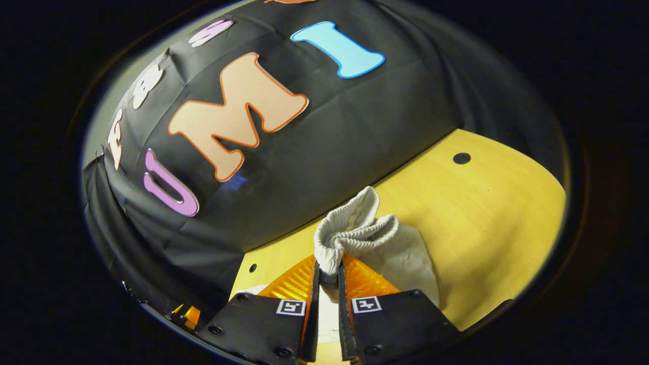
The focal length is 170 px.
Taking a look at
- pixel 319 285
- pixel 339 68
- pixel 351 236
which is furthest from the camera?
pixel 339 68

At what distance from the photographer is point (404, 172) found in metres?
0.492

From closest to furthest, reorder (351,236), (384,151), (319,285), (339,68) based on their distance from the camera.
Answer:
(319,285) → (351,236) → (339,68) → (384,151)

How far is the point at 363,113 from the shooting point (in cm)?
44.5

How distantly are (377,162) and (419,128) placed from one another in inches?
8.82

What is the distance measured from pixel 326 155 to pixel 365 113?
0.643 feet

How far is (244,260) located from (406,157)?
2.806 feet

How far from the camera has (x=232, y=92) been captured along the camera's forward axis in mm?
334

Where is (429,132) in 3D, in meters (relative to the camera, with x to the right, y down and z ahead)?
(0.396, -0.235, 0.496)

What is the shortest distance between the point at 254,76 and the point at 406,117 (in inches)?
20.03

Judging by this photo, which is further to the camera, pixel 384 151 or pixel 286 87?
pixel 384 151

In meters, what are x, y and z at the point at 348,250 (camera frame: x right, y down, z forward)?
(0.023, 0.070, 0.145)

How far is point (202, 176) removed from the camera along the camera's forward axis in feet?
1.404

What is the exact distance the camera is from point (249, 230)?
0.588 meters

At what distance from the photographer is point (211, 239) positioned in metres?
0.554

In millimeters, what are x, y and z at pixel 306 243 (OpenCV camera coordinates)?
(-60, 211, 501)

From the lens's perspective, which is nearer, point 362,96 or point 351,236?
point 351,236

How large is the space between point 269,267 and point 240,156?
44.5 centimetres

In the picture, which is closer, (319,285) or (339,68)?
(319,285)

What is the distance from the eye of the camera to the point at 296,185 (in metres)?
0.539

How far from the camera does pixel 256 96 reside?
362 mm

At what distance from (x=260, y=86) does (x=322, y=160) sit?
1.065ft

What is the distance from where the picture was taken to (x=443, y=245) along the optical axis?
21.7cm
